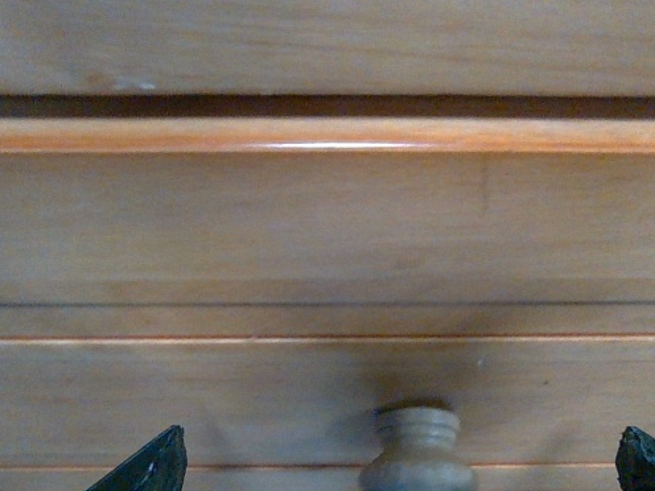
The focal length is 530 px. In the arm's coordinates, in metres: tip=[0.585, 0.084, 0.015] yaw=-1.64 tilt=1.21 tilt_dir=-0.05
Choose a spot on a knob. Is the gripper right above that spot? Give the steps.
Knob: at (417, 461)
Going straight down, the gripper lands at: (389, 439)
Error right in the image ≈ 0.005 m
Error up in the image ≈ -0.003 m
Image right, in the arm's axes = (cos(yaw), sin(yaw)) = (cos(-1.64), sin(-1.64)) = (-0.069, -0.998)
Image up, in the arm's axes = (-sin(yaw), cos(yaw)) = (0.998, -0.069)
Move = error right * image right + error up * image up = 0.005 * (-0.069, -0.998) + (-0.003) * (0.998, -0.069) = (-0.003, -0.005) m
New position = tip + move = (0.585, 0.084) + (-0.003, -0.005) = (0.582, 0.079) m
Length of the move = sqrt((-0.003)^2 + (-0.005)^2) = 0.006 m
Lined up (within 0.02 m)? 0.006 < 0.02, so yes
